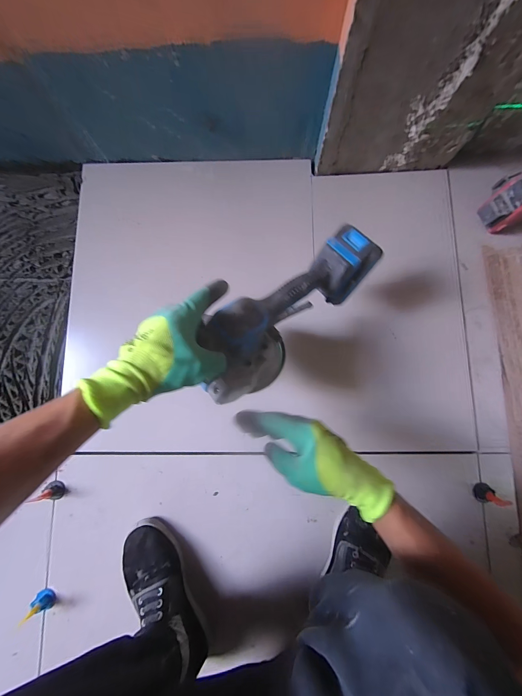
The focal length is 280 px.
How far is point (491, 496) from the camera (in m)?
0.471
